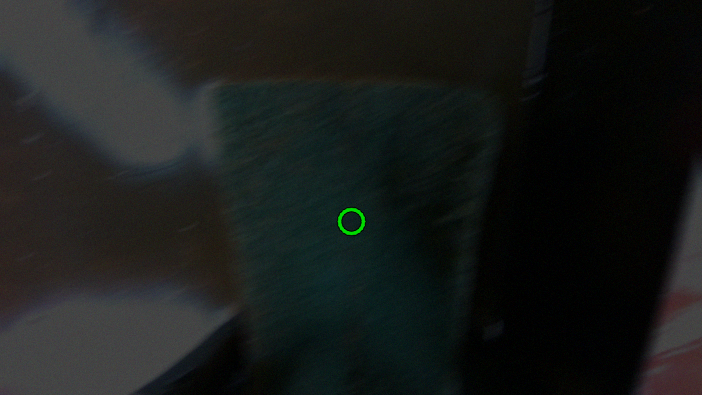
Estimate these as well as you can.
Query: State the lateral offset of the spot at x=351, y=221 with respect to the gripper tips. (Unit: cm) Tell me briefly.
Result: Best guess: 0.1 cm right.
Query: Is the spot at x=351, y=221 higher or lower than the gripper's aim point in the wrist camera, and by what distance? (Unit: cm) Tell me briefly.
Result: Estimate: 3.9 cm up.
